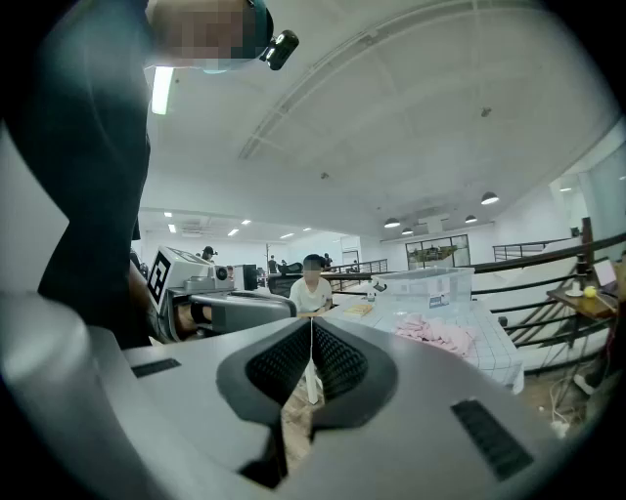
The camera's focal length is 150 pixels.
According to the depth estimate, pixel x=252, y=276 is 7.2 ft from the camera.
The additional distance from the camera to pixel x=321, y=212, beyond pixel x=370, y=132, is 6.0 ft.
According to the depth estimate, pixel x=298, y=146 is 9.0 ft from the camera.
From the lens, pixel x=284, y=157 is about 9.9 ft away.
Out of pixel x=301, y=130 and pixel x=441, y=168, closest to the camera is pixel x=301, y=130.
